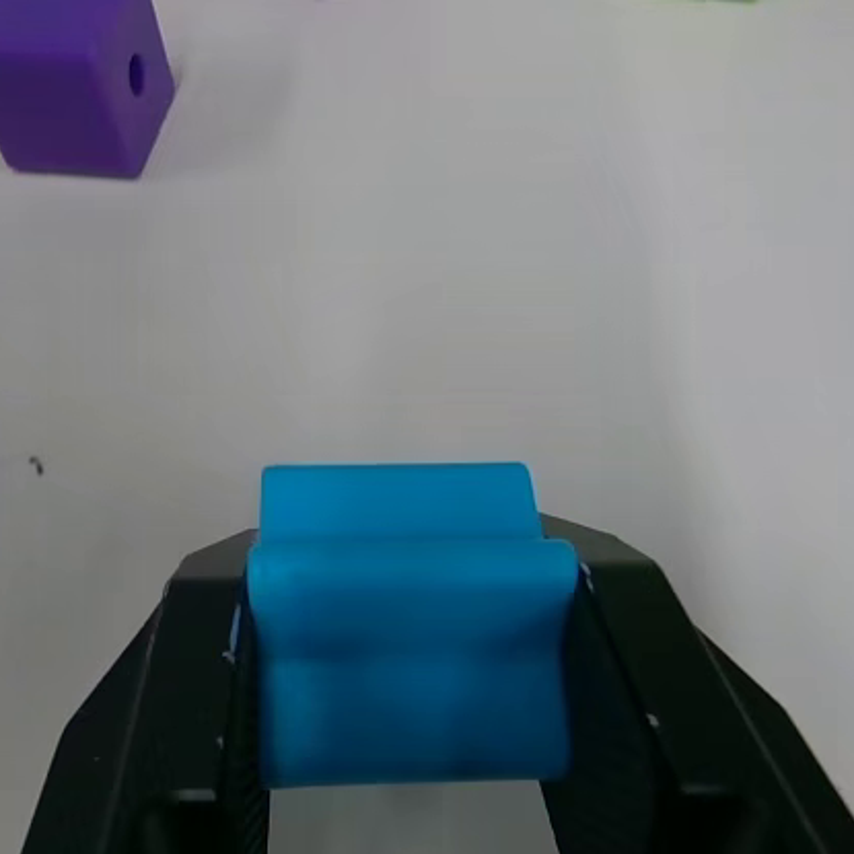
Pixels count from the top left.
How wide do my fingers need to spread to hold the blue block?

Close to 3 centimeters.

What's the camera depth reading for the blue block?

7 centimeters from the camera.

